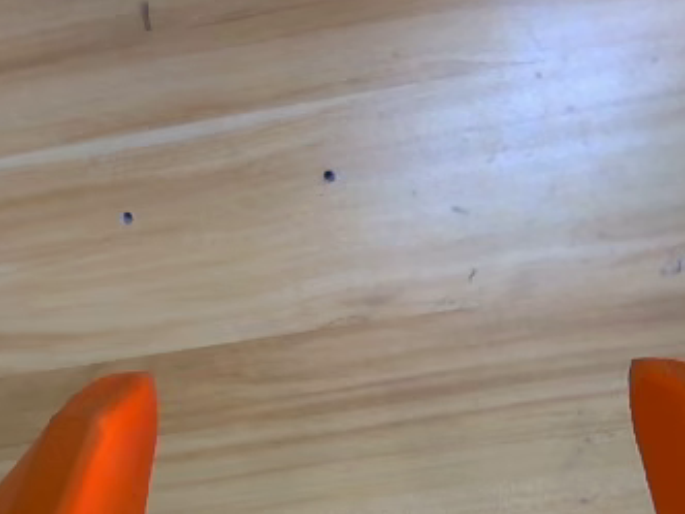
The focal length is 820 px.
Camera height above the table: 24.9 cm
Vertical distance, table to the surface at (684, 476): 15.5 cm
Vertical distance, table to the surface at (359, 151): 0.0 cm
